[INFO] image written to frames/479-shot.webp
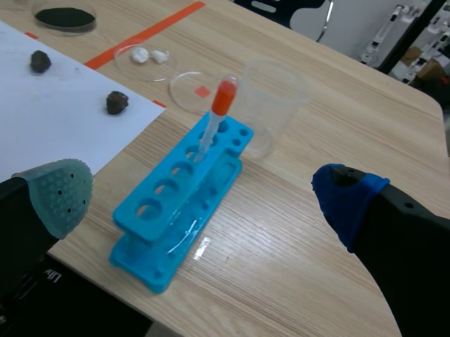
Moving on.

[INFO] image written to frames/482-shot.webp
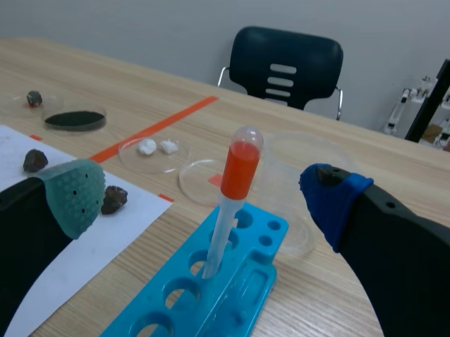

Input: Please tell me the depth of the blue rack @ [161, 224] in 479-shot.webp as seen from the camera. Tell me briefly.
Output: Roughly 19.5 cm.
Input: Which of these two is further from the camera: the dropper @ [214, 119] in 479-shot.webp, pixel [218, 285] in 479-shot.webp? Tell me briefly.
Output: Pixel [218, 285] in 479-shot.webp.
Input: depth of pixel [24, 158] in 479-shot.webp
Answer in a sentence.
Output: It's roughly 27.9 cm from the lens.
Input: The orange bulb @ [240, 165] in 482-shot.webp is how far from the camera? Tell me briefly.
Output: 10.1 cm or so.
